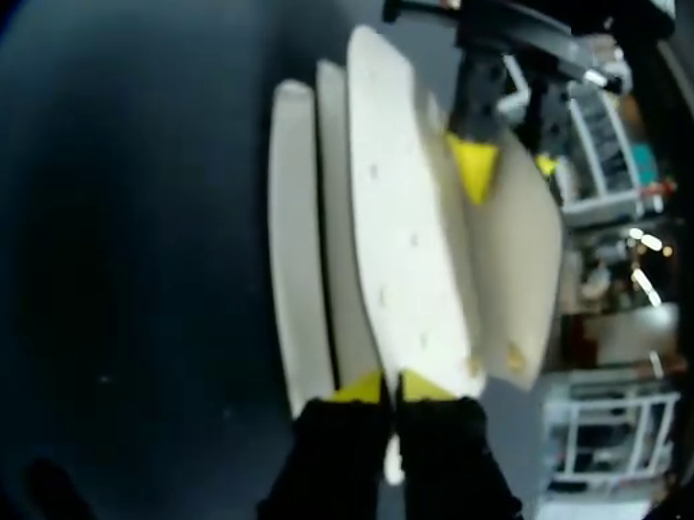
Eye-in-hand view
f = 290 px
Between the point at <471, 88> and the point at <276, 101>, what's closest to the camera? the point at <471, 88>
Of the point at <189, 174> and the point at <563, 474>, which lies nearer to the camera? the point at <189, 174>
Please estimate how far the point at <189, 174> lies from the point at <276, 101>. 6.8 cm
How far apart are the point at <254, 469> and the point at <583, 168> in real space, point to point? 319.2 cm
